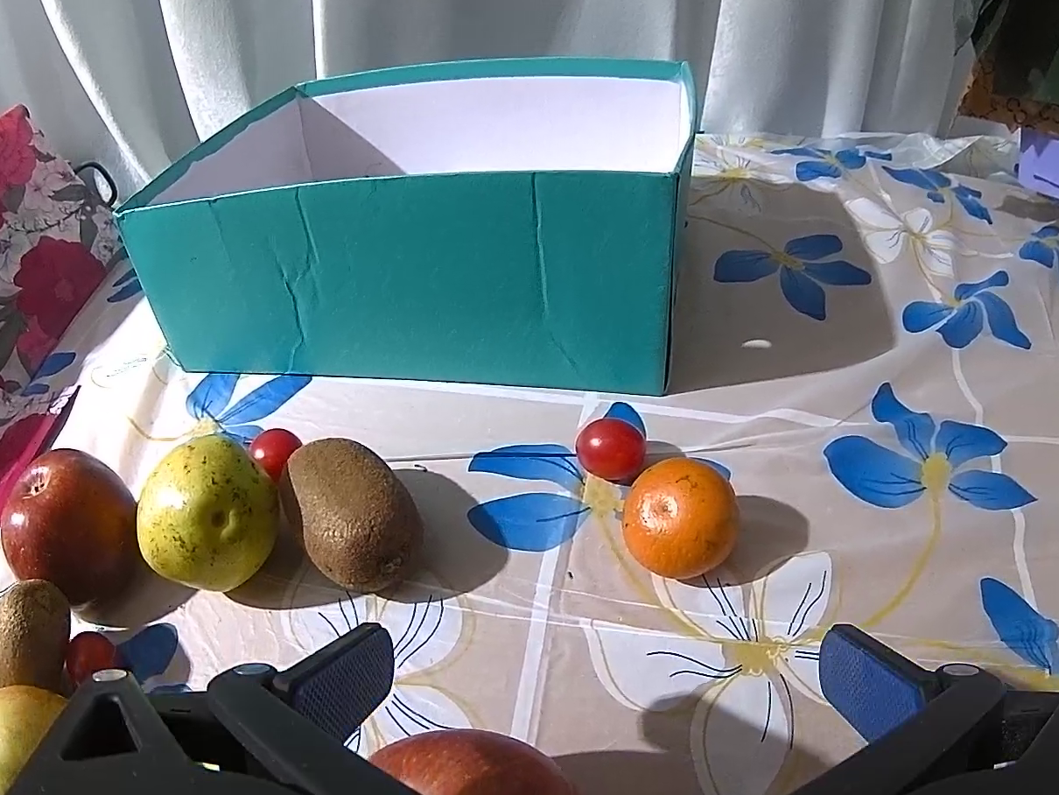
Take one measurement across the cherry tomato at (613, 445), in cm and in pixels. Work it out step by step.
Actual size ~ 2.5 cm
Edges: (598, 477), (626, 420)
Size in pixels = sqrt((626 - 598)**2 + (477 - 420)**2) = 64 px
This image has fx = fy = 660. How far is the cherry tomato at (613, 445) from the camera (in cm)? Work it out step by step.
Depth = focal length * actual size / size in pixels = 660 * 2.5 / 64 = 25.8 cm
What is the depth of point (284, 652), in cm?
21.7
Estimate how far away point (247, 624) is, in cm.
22.4
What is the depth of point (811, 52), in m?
0.473
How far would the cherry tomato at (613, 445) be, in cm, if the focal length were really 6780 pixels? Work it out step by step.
Depth = focal length * actual size / size in pixels = 6780 * 2.5 / 64 = 264.8 cm
